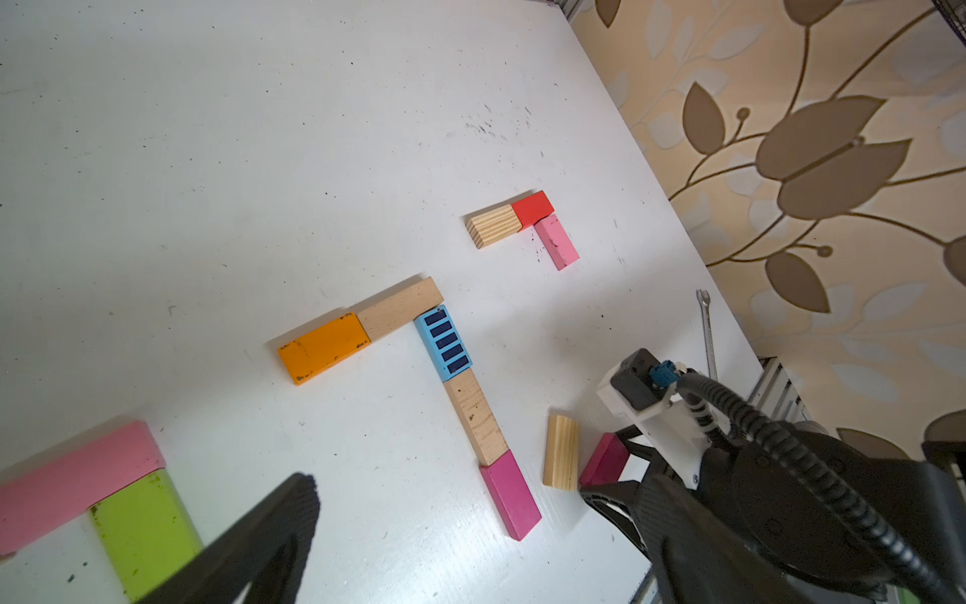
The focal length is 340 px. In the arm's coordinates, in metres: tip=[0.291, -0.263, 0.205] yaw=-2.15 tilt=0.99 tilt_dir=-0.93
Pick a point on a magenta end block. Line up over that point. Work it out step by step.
Magenta end block: at (509, 494)
Where the gripper would land: (362, 477)
Offset right in the image ~ 0.117 m
Offset up in the image ~ -0.013 m
Image right, in the arm's axes = (cos(yaw), sin(yaw)) = (cos(-2.15), sin(-2.15)) = (-0.547, -0.837)
Image up, in the arm's axes = (-sin(yaw), cos(yaw)) = (0.837, -0.547)
Move = offset right * image right + offset up * image up = 0.117 * (-0.547, -0.837) + (-0.013) * (0.837, -0.547) = (-0.075, -0.091) m
Goal = tip + move = (0.291, -0.263) + (-0.075, -0.091) = (0.216, -0.354) m
Length of the move = sqrt((-0.075)**2 + (-0.091)**2) = 0.118 m
Lined up before the move (within 0.02 m)? 0.118 >= 0.02, so no
